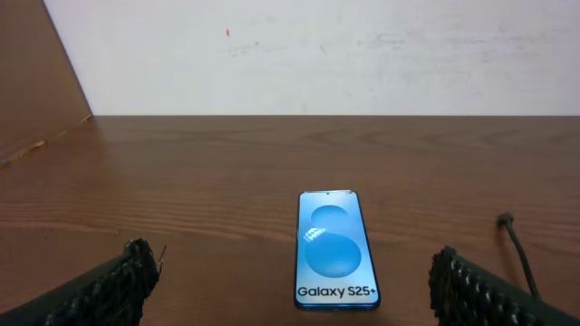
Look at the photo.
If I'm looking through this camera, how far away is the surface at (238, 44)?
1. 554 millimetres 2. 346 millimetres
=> 1
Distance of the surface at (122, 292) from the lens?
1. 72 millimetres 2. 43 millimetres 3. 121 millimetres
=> 1
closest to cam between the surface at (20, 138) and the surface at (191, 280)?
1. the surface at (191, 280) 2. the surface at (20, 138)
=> 1
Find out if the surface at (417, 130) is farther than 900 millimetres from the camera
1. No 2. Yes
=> 1
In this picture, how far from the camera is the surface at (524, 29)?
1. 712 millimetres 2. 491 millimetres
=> 2
